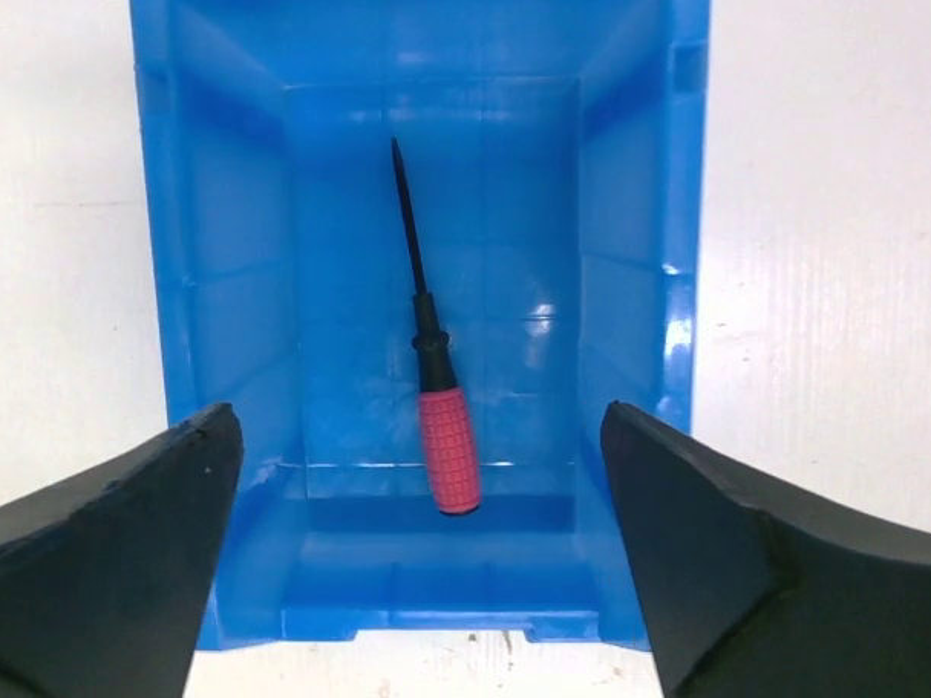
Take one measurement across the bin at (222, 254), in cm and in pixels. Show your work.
Real size ≈ 14.7 cm
Opposite edges: (158, 307), (692, 307)
Apparent size = 692 − 158 = 534 px
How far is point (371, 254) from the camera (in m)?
0.29
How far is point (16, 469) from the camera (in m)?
0.31
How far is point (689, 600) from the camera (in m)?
0.10
